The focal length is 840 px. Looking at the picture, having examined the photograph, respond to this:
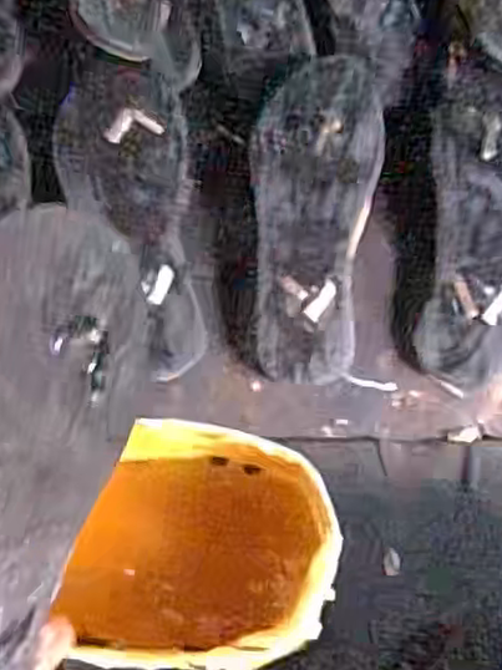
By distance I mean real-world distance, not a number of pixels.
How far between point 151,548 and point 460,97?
1.313ft

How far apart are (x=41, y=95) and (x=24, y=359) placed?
0.407 metres

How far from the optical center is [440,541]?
551 mm

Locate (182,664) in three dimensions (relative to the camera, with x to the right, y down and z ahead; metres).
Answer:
(-0.035, 0.168, 0.411)

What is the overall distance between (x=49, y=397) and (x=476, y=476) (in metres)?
0.353

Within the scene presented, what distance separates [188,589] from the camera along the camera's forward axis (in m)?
0.486

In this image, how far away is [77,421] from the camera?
1.069ft

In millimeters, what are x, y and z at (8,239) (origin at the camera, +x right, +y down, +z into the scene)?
(-91, -35, 317)

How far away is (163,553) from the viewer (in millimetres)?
492

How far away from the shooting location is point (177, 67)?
26.39 inches

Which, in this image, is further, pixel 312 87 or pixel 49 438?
pixel 312 87

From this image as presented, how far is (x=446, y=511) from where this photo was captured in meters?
0.560

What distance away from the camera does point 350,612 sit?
0.532m

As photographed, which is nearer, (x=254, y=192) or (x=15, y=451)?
(x=15, y=451)

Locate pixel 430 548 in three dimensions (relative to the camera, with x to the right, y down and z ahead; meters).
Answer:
(0.120, 0.143, 0.549)

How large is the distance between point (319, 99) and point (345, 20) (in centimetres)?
7.3

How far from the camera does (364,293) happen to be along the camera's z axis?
61.7 cm

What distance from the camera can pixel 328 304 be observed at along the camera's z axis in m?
0.611

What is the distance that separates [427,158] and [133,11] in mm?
250

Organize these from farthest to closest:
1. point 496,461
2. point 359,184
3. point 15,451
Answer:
point 359,184 → point 496,461 → point 15,451

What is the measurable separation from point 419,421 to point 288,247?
0.515ft

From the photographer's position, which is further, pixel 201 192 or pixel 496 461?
pixel 201 192

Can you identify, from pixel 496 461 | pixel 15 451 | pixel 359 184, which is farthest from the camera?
pixel 359 184
